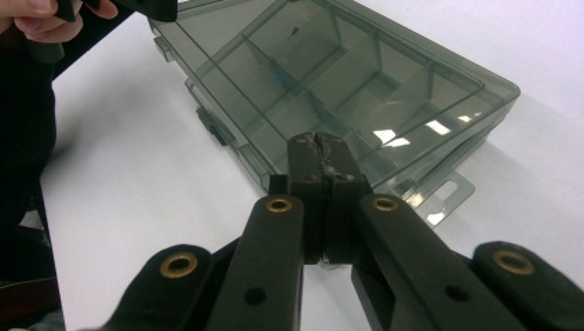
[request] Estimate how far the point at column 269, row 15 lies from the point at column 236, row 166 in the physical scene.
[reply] 13.4 cm
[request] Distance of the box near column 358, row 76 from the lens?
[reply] 23.0 cm
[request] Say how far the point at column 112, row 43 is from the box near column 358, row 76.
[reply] 37.2 cm
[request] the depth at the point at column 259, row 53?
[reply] 24.9 cm
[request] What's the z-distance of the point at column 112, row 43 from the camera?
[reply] 41.8 cm
